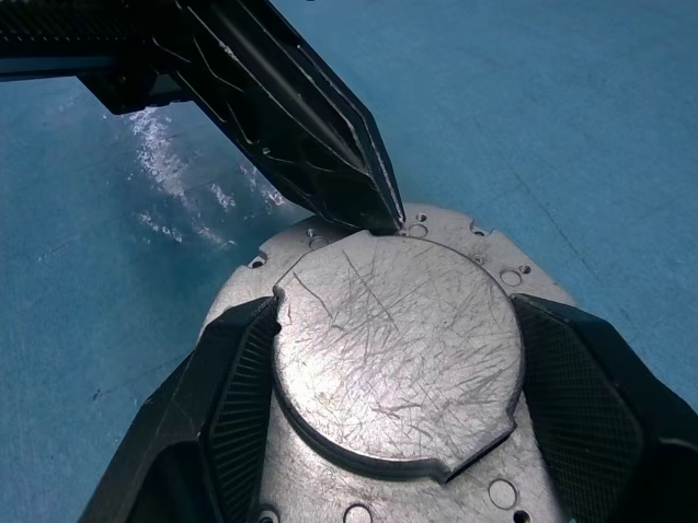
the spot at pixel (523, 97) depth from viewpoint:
8.6in
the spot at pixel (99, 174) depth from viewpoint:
7.4in
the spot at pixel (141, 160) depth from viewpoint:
7.6in
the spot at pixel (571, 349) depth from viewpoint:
3.0in
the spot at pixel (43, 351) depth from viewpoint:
5.5in
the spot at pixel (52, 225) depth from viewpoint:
6.8in
